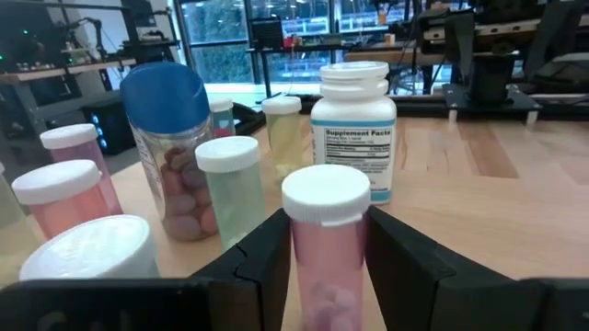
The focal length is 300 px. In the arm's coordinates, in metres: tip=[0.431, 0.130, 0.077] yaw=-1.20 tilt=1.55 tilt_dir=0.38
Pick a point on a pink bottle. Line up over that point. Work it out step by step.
Pink bottle: pixel (324, 248)
Where the gripper would land: (325, 220)
Offset right in the picture ≈ -0.002 m
Offset up in the picture ≈ -0.022 m
Picture right, in the arm's axes = (cos(yaw), sin(yaw)) = (cos(-1.20), sin(-1.20)) = (0.362, -0.932)
Picture up, in the arm's axes = (-sin(yaw), cos(yaw)) = (0.932, 0.362)
Move = offset right * picture right + offset up * picture up = -0.002 * (0.362, -0.932) + (-0.022) * (0.932, 0.362) = (-0.021, -0.006) m
New position = tip + move = (0.431, 0.130) + (-0.021, -0.006) = (0.410, 0.124) m
Distance to move = sqrt((-0.021)^2 + (-0.006)^2) = 0.022 m
Lined up before the move (within 0.02 m)? 0.022 >= 0.02, so no
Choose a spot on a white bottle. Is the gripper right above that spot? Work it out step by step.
White bottle: pixel (354, 129)
Where the gripper would land: (325, 220)
Offset right in the picture ≈ 0.023 m
Offset up in the picture ≈ 0.069 m
Picture right, in the arm's axes = (cos(yaw), sin(yaw)) = (cos(-1.20), sin(-1.20)) = (0.362, -0.932)
Picture up, in the arm's axes = (-sin(yaw), cos(yaw)) = (0.932, 0.362)
Move = offset right * picture right + offset up * picture up = 0.023 * (0.362, -0.932) + 0.069 * (0.932, 0.362) = (0.073, 0.004) m
New position = tip + move = (0.431, 0.130) + (0.073, 0.004) = (0.504, 0.134) m
Distance to move = sqrt(0.073^2 + 0.004^2) = 0.073 m
Lined up (within 0.02 m)? 0.073 >= 0.02, so no
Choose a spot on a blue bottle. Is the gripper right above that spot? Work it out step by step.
Blue bottle: pixel (166, 138)
Where the gripper would land: (325, 220)
Offset right in the picture ≈ -0.070 m
Offset up in the picture ≈ 0.038 m
Picture right, in the arm's axes = (cos(yaw), sin(yaw)) = (cos(-1.20), sin(-1.20)) = (0.362, -0.932)
Picture up, in the arm's axes = (-sin(yaw), cos(yaw)) = (0.932, 0.362)
Move = offset right * picture right + offset up * picture up = -0.070 * (0.362, -0.932) + 0.038 * (0.932, 0.362) = (0.010, 0.079) m
New position = tip + move = (0.431, 0.130) + (0.010, 0.079) = (0.441, 0.209) m
Distance to move = sqrt(0.010^2 + 0.079^2) = 0.080 m
Lined up (within 0.02 m)? 0.080 >= 0.02, so no
